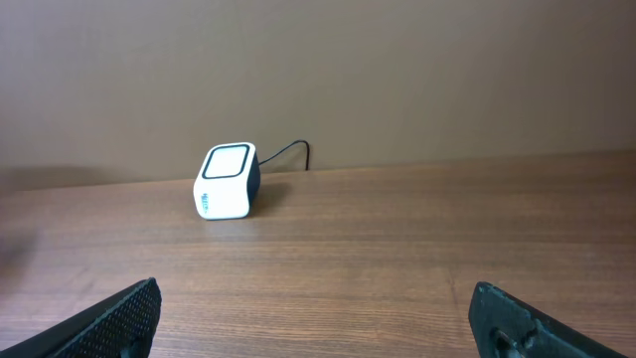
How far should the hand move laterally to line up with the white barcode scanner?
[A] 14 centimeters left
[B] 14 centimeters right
A
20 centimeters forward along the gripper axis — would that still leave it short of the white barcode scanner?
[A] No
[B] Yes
B
